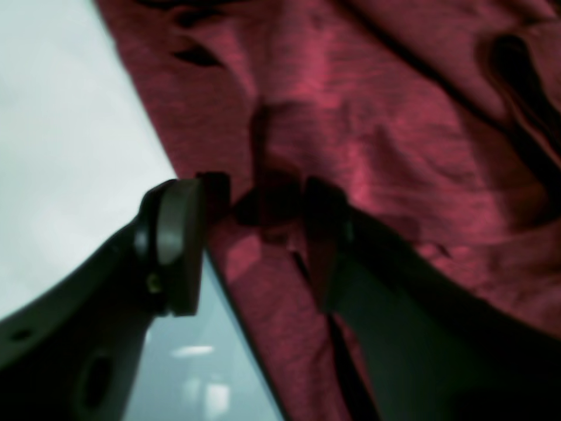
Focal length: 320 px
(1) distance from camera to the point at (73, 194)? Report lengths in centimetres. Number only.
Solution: 12.6
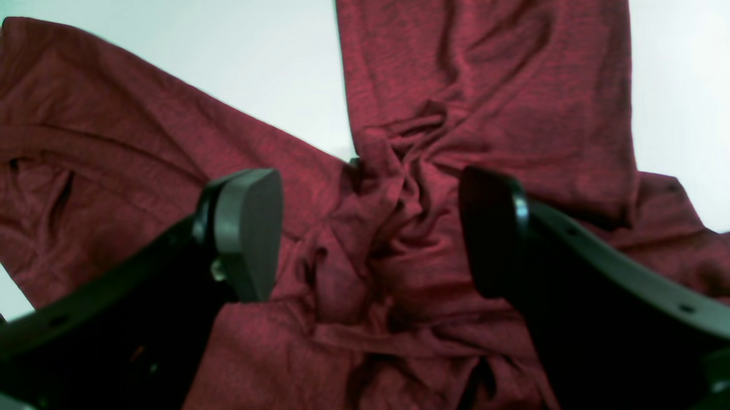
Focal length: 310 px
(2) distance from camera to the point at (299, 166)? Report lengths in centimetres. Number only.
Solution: 20.3
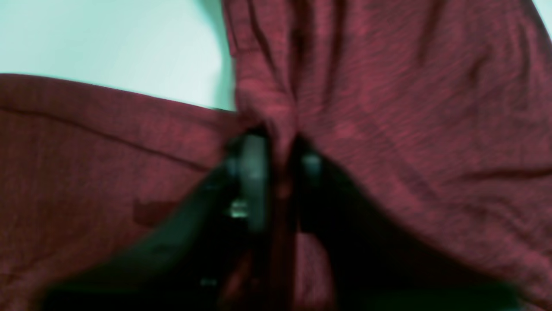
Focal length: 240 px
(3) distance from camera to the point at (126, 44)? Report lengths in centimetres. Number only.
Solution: 10.9
